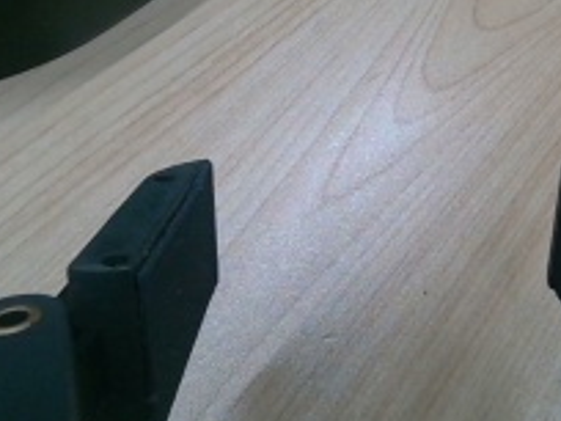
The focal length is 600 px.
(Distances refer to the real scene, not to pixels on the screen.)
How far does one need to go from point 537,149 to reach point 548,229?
0.023 metres

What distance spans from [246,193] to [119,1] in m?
0.080

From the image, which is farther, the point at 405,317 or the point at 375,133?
the point at 375,133

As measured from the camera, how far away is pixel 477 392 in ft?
0.380

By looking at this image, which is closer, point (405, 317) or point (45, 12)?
point (405, 317)

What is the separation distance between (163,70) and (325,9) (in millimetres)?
53

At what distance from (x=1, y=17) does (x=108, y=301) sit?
12.4 centimetres

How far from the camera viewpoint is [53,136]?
0.533 ft

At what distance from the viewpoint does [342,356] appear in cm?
12.2

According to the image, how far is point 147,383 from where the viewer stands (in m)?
0.073

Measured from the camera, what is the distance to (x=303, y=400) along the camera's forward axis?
119mm

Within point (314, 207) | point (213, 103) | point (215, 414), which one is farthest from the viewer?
point (213, 103)

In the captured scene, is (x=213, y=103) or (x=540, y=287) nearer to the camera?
(x=540, y=287)

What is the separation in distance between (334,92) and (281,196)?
0.119 ft

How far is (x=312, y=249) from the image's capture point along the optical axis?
0.447 ft

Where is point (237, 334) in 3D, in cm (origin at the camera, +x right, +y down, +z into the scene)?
(-0.9, 2.6, 12.8)

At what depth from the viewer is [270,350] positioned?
4.92 inches

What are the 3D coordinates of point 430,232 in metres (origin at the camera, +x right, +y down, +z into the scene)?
(0.034, 0.005, 0.135)

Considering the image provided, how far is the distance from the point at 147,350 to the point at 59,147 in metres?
0.103

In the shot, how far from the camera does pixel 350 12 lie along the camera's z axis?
178 millimetres

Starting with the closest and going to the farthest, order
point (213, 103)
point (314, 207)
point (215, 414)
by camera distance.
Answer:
point (215, 414), point (314, 207), point (213, 103)

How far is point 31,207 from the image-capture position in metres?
0.151

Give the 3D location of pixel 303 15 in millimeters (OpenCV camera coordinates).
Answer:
(7, -60, 180)
